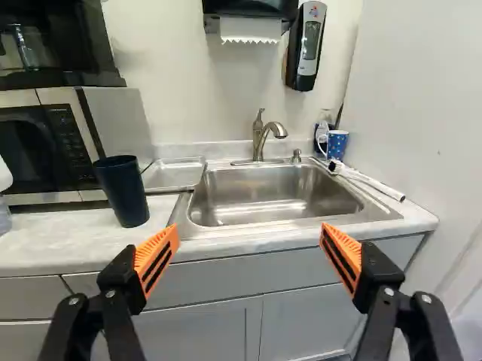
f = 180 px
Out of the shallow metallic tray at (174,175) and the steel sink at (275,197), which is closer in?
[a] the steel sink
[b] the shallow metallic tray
b
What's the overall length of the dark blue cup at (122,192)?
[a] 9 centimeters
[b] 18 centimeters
b
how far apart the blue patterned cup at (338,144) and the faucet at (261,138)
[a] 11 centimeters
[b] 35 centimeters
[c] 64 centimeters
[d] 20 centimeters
b
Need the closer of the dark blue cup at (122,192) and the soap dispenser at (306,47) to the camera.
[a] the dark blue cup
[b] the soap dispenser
a
